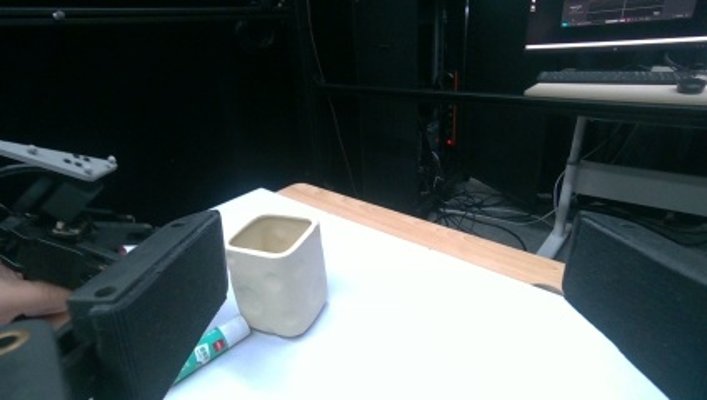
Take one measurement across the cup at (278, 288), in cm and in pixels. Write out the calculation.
Physical size ~ 12.9 cm
Opposite edges: (269, 216), (285, 335)
Size in the image = sqrt((285 - 269)**2 + (335 - 216)**2) = 120 px
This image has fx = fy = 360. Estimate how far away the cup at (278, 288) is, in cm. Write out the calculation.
Depth = focal length * physical size / size in the image = 360 * 12.9 / 120 = 38.7 cm
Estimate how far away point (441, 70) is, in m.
2.128
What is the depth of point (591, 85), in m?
1.184
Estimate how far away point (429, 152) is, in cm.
203.7
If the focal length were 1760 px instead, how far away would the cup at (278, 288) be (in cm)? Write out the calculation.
Depth = focal length * physical size / size in the image = 1760 * 12.9 / 120 = 189.2 cm
